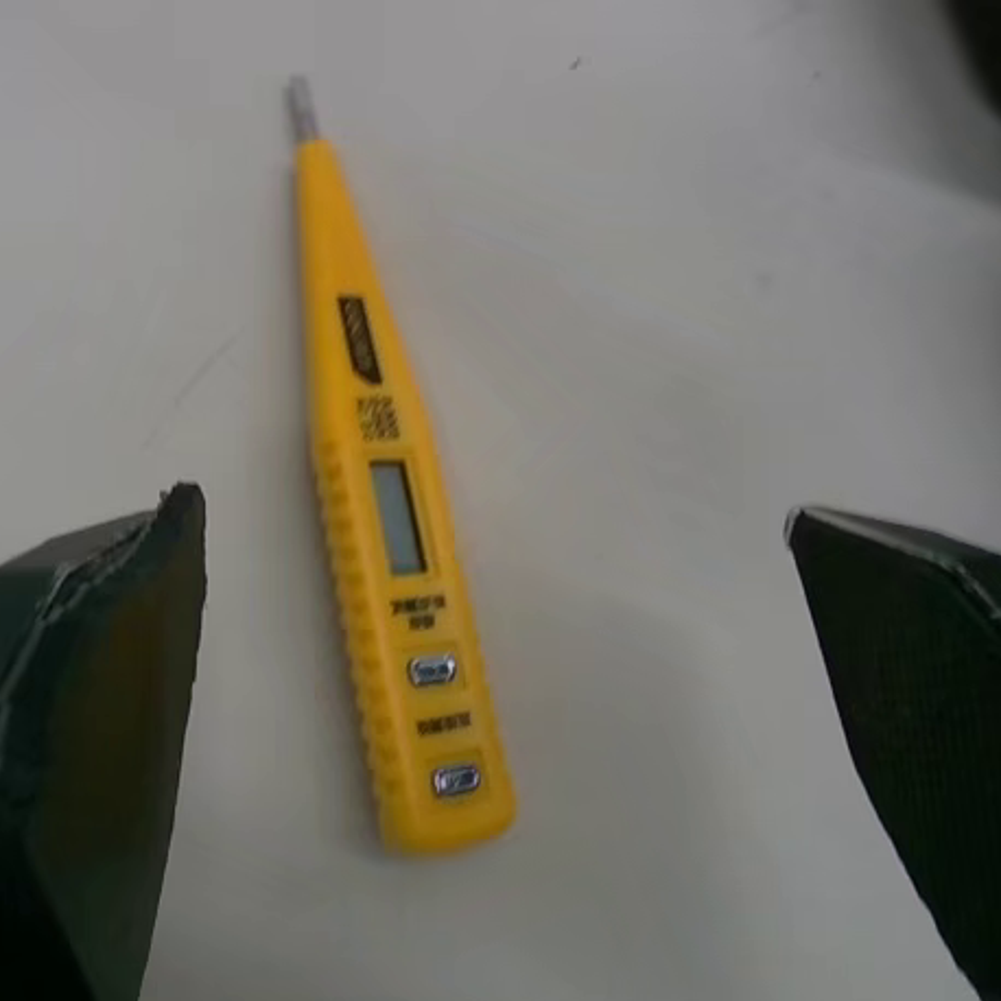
camera depth of the yellow tester pen:
0.14 m.
breadth of the yellow tester pen:
0.02 m.
